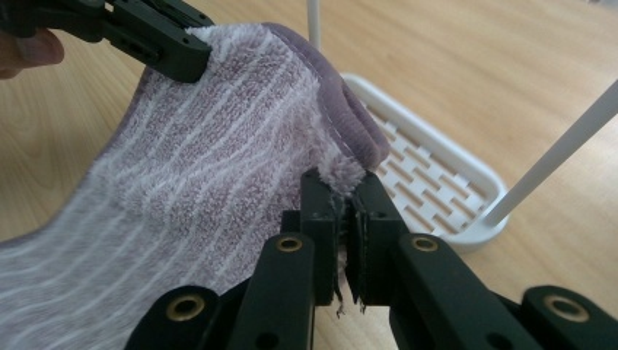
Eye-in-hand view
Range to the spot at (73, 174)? 240 millimetres.
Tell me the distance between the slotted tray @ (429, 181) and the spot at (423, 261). 160 millimetres.
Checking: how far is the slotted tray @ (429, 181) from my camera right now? 214 millimetres.
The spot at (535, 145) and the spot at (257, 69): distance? 213 millimetres.
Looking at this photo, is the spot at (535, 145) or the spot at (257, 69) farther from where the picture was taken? The spot at (535, 145).
